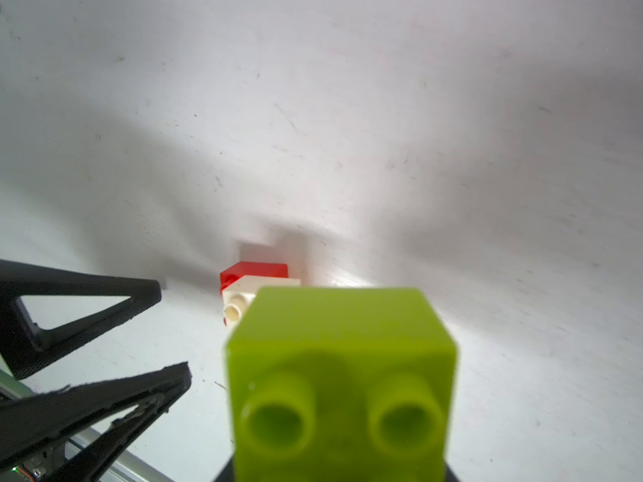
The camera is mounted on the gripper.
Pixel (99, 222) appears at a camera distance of 18.1 centimetres.
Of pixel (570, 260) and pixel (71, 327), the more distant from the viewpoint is pixel (71, 327).
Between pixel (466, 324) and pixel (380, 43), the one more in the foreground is pixel (380, 43).
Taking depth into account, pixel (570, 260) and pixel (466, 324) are 5.2 centimetres apart.
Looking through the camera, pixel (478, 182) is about 11.7 centimetres away.
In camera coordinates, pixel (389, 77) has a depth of 11.6 centimetres.
